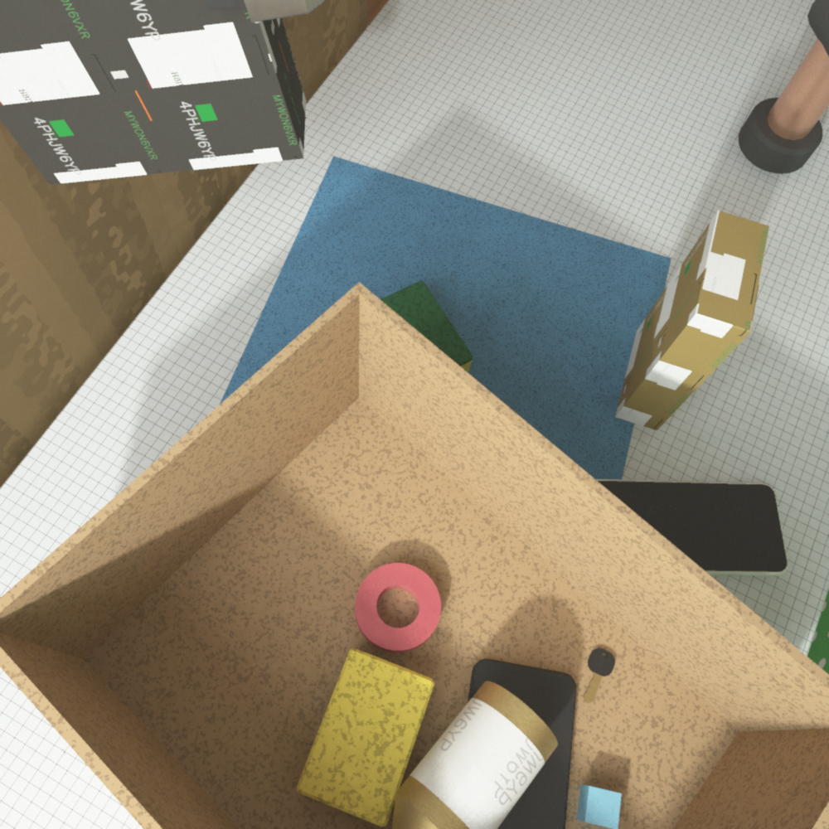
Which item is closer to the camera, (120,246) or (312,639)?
(312,639)

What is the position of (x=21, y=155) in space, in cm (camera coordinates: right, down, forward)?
(-36.3, -23.9, 73.2)

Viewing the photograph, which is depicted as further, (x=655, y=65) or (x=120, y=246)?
(x=120, y=246)

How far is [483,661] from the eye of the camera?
0.585 metres

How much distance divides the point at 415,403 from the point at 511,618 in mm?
181

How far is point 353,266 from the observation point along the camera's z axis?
72.1 cm

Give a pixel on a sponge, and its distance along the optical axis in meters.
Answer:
(366, 737), 0.535 meters

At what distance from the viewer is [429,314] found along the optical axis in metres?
0.676

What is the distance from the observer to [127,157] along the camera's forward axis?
22.44 inches

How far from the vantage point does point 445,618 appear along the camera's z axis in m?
0.603

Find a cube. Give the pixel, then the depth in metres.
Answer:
[598, 807], 0.539 metres

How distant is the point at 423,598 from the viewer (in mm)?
589

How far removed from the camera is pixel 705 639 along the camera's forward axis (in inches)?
20.08

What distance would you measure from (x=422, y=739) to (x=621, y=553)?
0.201m

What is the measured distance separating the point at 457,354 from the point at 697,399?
0.217 meters

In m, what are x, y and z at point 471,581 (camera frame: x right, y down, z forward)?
(0.044, 0.129, 0.615)

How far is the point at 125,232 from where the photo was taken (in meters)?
0.945

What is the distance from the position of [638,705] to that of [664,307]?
0.303 m
